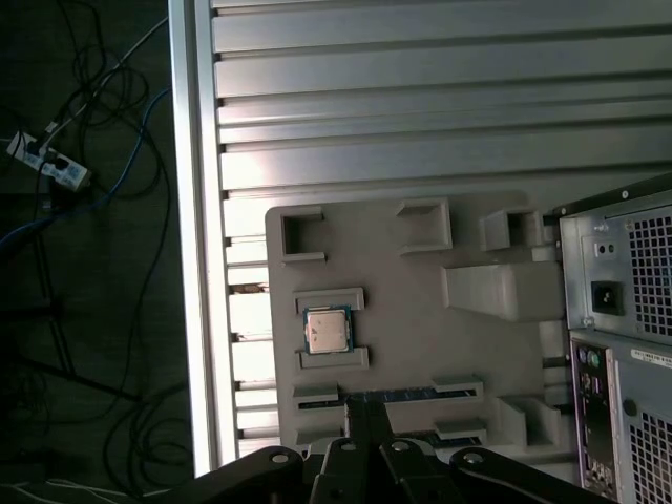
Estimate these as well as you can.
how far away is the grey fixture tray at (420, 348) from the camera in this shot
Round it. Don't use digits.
thirty-four centimetres
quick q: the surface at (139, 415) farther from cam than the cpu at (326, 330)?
yes
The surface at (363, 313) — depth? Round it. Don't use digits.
thirty-four centimetres
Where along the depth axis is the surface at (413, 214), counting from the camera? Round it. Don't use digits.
thirty-four centimetres
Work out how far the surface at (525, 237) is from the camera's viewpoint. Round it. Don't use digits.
thirty-two centimetres
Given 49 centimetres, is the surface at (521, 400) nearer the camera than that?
yes
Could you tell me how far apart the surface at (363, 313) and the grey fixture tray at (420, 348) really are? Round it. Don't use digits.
five centimetres
